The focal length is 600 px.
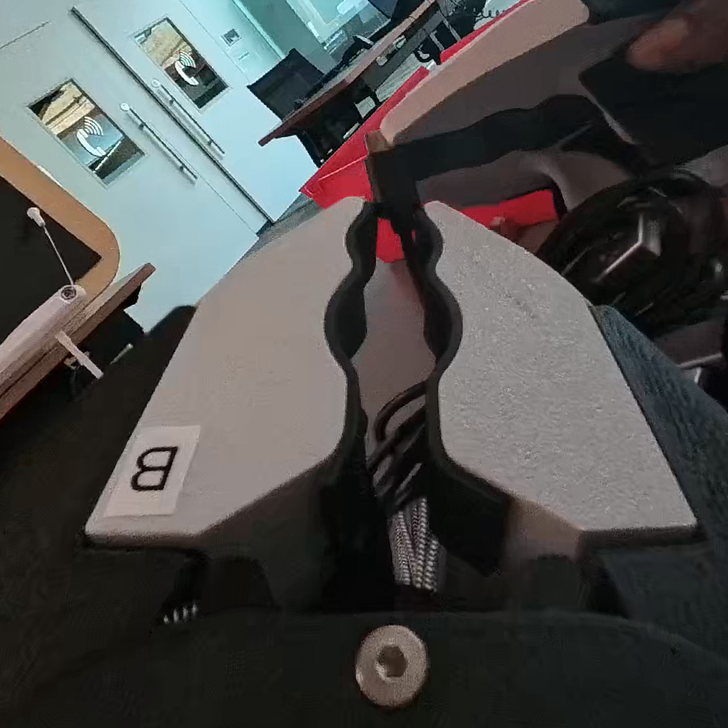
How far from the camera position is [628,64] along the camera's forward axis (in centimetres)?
13.4

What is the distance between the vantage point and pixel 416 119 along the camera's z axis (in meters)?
0.131

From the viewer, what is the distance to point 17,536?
72 mm

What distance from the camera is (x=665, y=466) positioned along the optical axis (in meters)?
0.074

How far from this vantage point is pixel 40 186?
1.855 ft

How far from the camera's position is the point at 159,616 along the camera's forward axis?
0.199 feet

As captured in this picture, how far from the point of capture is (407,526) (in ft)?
0.886
